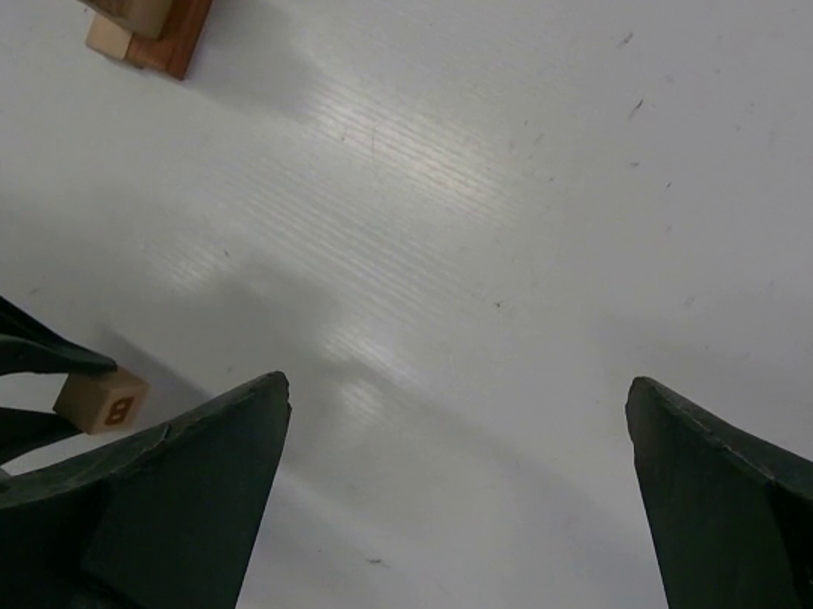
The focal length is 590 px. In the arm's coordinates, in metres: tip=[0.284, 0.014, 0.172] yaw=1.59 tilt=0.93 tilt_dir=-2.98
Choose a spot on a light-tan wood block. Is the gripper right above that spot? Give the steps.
Light-tan wood block: pixel (101, 402)
Spot straight below the gripper: (530, 362)
Offset right in the image ≈ -0.234 m
Offset up in the image ≈ -0.023 m
Image right, in the arm's axes = (cos(yaw), sin(yaw)) = (cos(1.59), sin(1.59)) = (-0.019, 1.000)
Image up, in the arm's axes = (-sin(yaw), cos(yaw)) = (-1.000, -0.019)
Move = offset right × image right + offset up × image up = -0.234 × (-0.019, 1.000) + (-0.023) × (-1.000, -0.019) = (0.027, -0.234) m
Goal = tip + move = (0.284, 0.014) + (0.027, -0.234) = (0.311, -0.220) m
Length of the move = √(0.027² + (-0.234)²) = 0.236 m
Lined up (within 0.02 m)? 0.236 ≥ 0.02, so no
